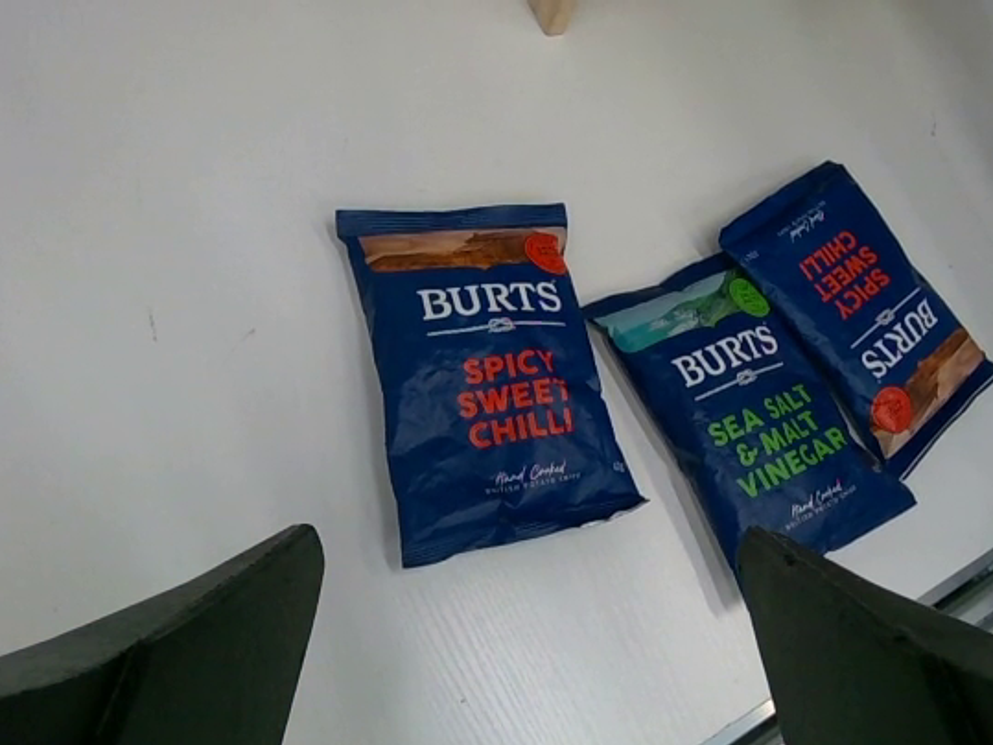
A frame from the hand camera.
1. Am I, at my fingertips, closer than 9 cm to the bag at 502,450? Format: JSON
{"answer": false}
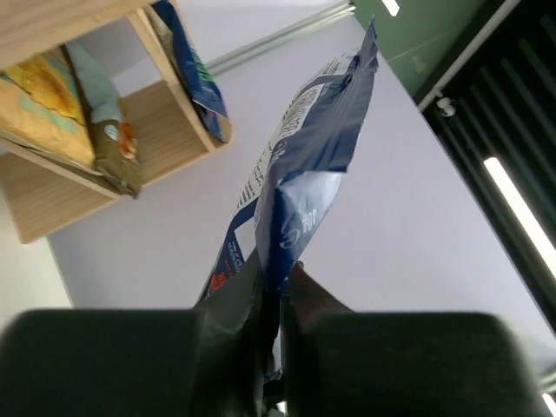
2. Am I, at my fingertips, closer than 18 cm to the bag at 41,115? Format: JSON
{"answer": false}
